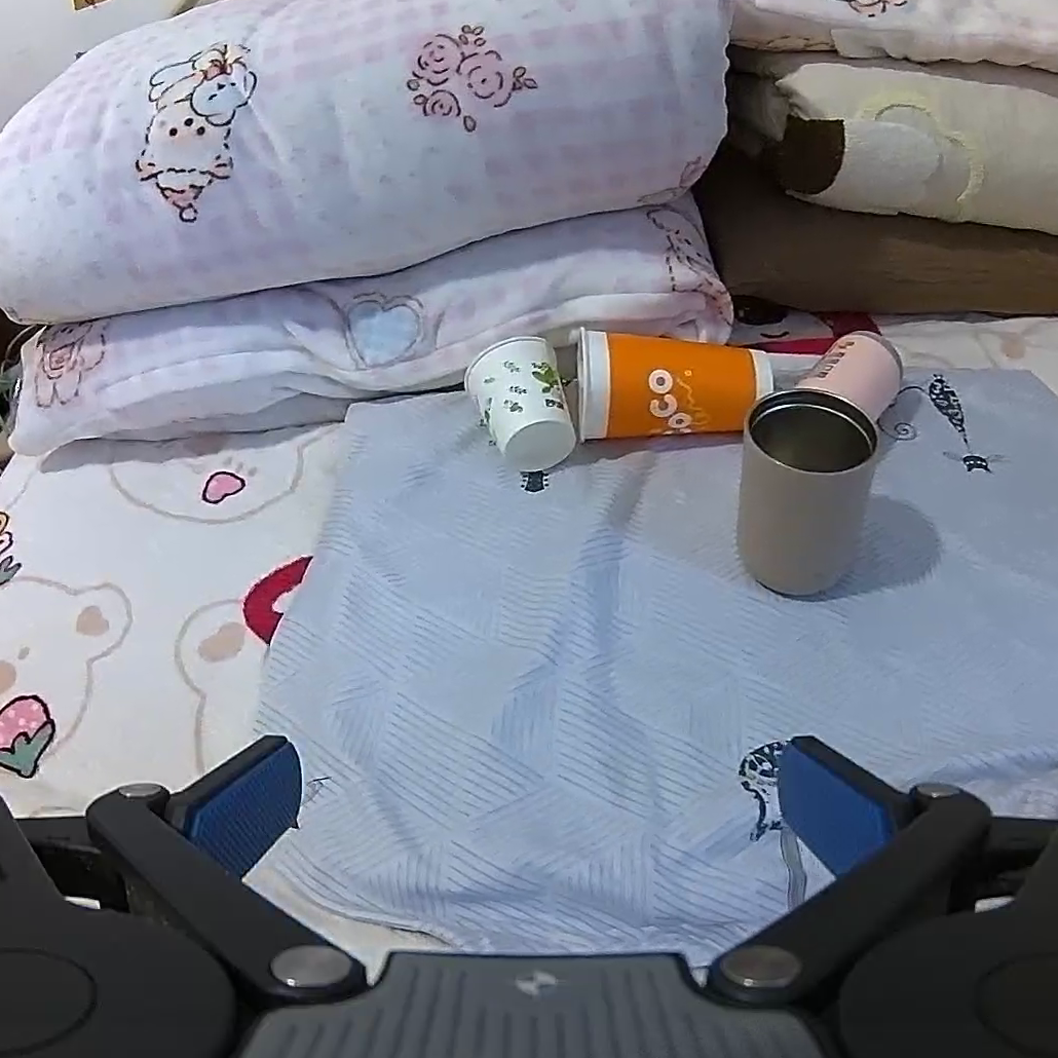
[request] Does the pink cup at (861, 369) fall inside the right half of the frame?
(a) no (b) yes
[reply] (b)
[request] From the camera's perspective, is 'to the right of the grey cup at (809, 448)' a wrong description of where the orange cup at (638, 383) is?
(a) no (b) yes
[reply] (b)
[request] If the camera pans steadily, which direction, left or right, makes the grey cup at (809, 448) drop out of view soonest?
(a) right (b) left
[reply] (b)
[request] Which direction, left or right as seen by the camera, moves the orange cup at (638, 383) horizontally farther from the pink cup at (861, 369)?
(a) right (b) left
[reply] (b)
